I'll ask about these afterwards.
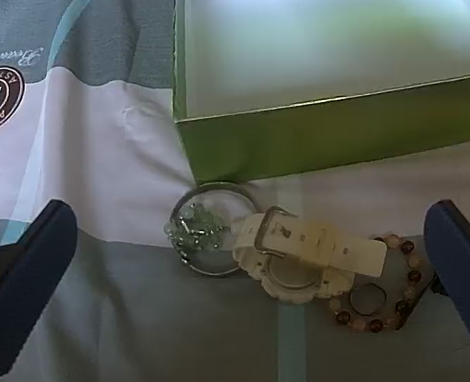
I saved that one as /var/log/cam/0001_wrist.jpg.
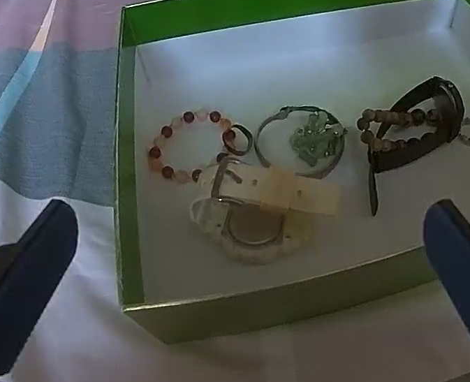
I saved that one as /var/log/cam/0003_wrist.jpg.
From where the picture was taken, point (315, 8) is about 282 millimeters away.
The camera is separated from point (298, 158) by 268 millimeters.
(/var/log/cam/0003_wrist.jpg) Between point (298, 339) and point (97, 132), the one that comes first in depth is point (298, 339).
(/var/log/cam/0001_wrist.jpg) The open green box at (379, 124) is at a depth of 234 millimeters.
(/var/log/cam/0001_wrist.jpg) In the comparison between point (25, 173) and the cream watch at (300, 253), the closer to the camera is the cream watch at (300, 253).
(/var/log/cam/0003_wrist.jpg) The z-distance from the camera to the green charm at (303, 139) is 272 millimeters.
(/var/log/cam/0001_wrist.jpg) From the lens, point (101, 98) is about 318 millimeters away.
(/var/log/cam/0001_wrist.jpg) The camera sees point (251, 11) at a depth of 349 millimeters.
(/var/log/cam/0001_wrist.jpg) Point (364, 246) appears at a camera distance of 195 millimeters.
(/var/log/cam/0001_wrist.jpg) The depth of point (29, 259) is 89 millimeters.
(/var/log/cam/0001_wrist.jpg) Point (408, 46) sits 313 millimeters from the camera.
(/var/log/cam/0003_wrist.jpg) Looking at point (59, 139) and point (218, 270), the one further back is point (59, 139).
